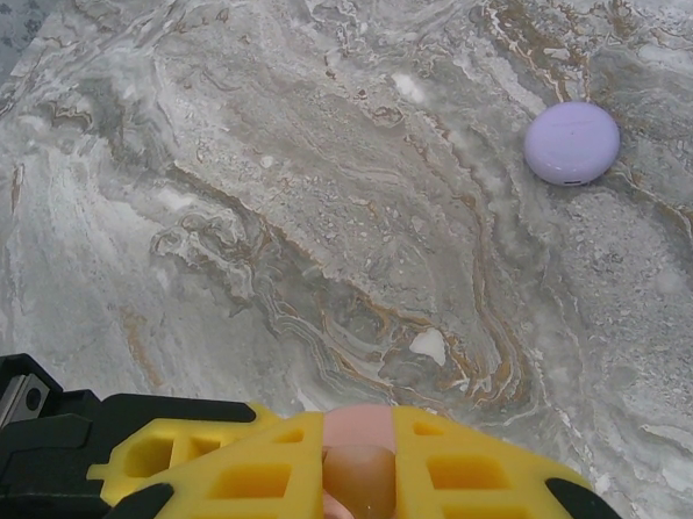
Judging by eye, the desk near (329, 214) is 0.307 m from the camera.
From the lens, the surface at (651, 134) is about 0.254 m away.
Along the camera's viewing axis, the surface at (550, 316) is 0.243 m out.
Comparing how far the surface at (672, 495) and the surface at (23, 434) are from the camera, the farther is the surface at (672, 495).
Measured from the camera, the closer of the surface at (644, 262) and the surface at (106, 348) is the surface at (644, 262).
